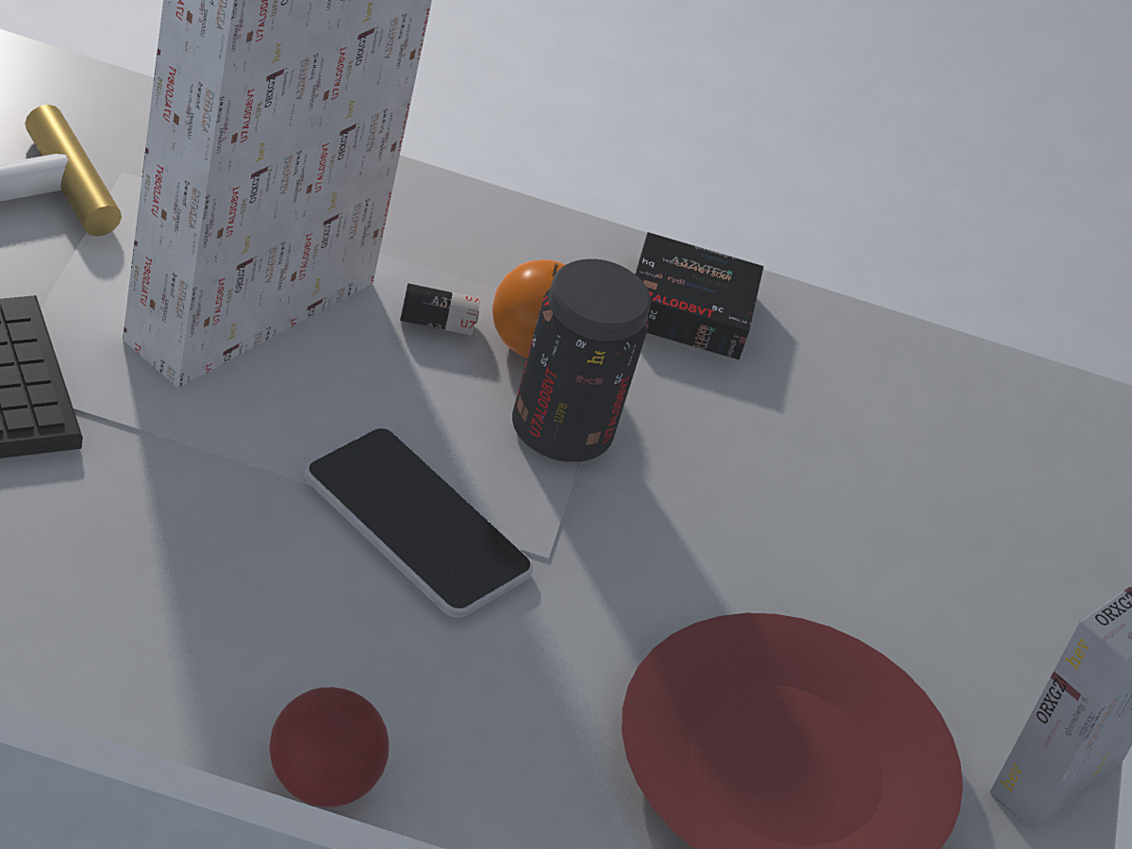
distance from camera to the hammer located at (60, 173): 1.75 m
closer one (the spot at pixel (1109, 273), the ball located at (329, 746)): the ball located at (329, 746)
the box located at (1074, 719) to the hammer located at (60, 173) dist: 0.77 m
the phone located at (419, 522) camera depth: 1.61 m
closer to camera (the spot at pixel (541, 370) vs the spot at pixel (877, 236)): the spot at pixel (541, 370)
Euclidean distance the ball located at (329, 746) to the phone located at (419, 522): 0.23 m
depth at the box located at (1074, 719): 1.49 m
